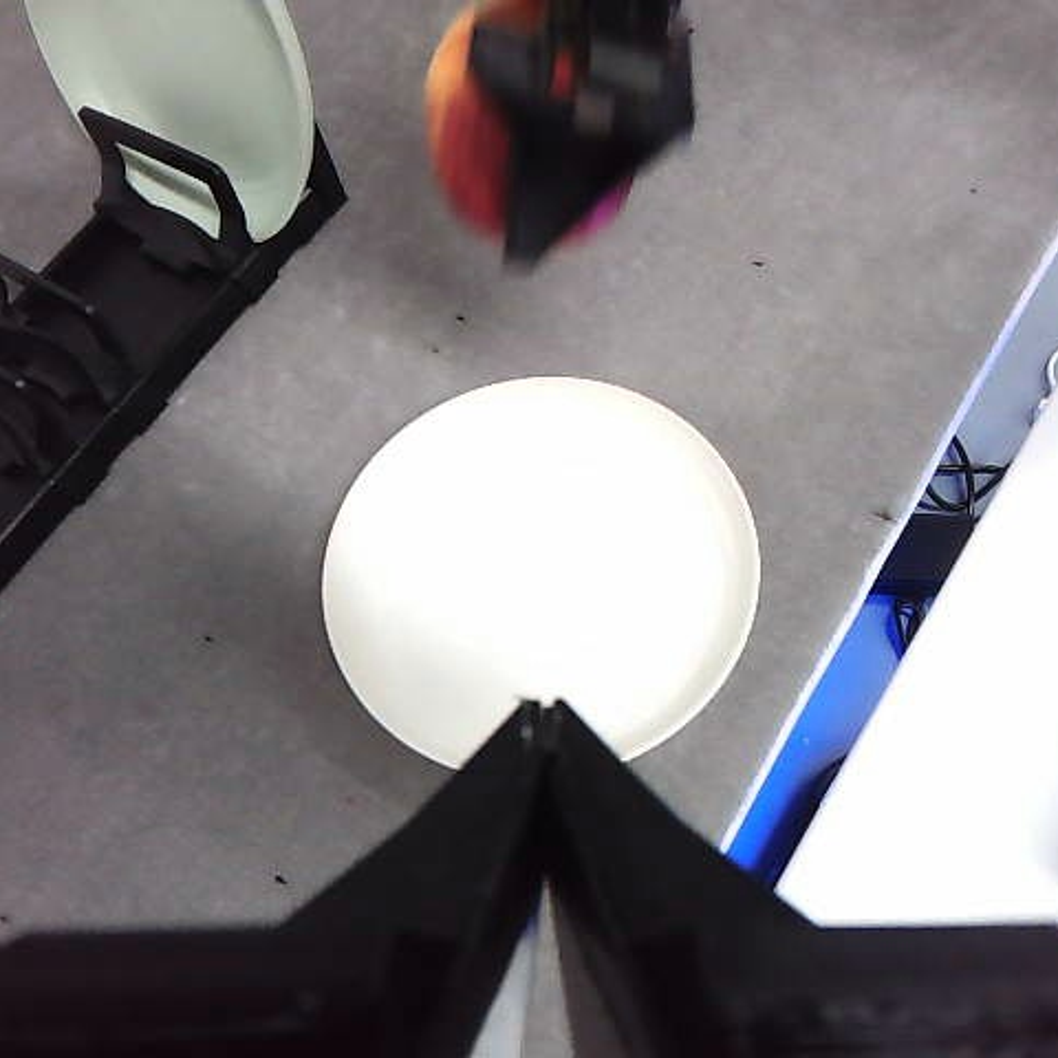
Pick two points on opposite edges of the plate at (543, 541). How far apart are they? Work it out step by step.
Physical size ≈ 20.4 cm
Edges: (321, 580), (759, 558)
Size in pixels = √((759 - 321)² + (580 - 558)²) = 439 px
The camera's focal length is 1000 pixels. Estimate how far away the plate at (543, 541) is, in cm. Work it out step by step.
Depth = focal length × physical size / size in pixels = 1000 × 20.4 / 439 = 46.5 cm
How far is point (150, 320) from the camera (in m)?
0.569
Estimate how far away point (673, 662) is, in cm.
44.5
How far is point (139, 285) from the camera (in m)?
0.582
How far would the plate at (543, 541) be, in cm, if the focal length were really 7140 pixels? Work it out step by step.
Depth = focal length × physical size / size in pixels = 7140 × 20.4 / 439 = 331.8 cm
